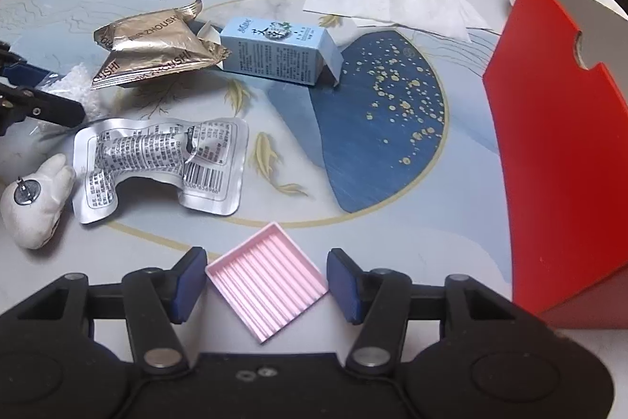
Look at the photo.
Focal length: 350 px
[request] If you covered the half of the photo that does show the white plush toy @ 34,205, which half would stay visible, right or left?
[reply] Right
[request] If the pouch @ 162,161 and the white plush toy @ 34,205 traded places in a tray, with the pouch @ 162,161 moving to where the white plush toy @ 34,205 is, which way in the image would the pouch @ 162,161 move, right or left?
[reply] Left
